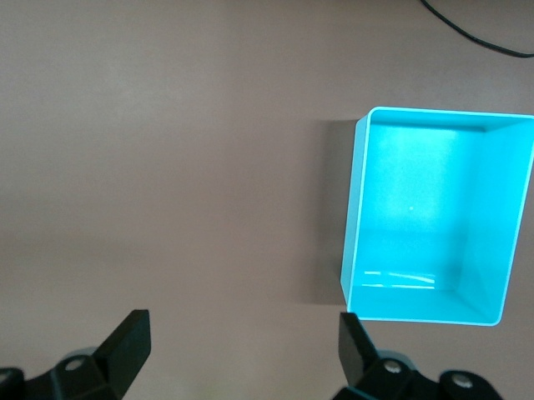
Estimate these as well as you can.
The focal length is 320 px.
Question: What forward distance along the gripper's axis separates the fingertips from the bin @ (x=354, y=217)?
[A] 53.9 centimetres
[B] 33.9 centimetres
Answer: [B] 33.9 centimetres

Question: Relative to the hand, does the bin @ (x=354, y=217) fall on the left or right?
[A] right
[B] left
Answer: [A] right

